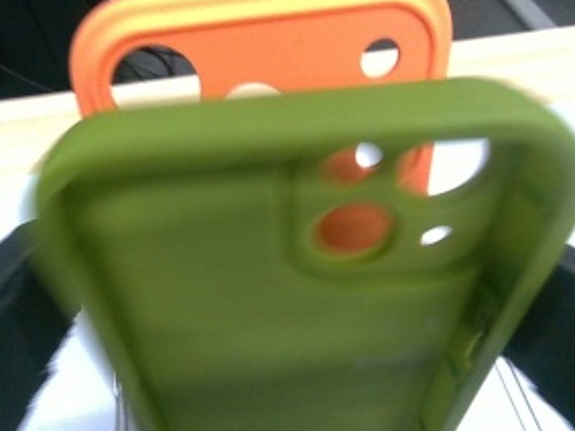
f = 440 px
(1) For point (13, 33) and point (543, 82), whose distance to the camera is larger? Tell me briefly.
Solution: It's point (13, 33).
(2) For point (456, 179) and the orange phone case located at (261, 49), whose distance to the camera is larger? Tell me briefly.
Solution: It's point (456, 179).
(3) For point (9, 118) and point (25, 11), whose distance to the camera is larger? Tell me briefly.
Solution: It's point (25, 11).
(4) For point (47, 68) and point (299, 72), whose distance to the camera is larger? Tell me briefly.
Solution: It's point (47, 68).
(5) Quick check: how far is point (47, 68) from the orange phone case located at (261, 49)? Roughly is fine. Tell me briefly.
Solution: Looks like 125 cm.
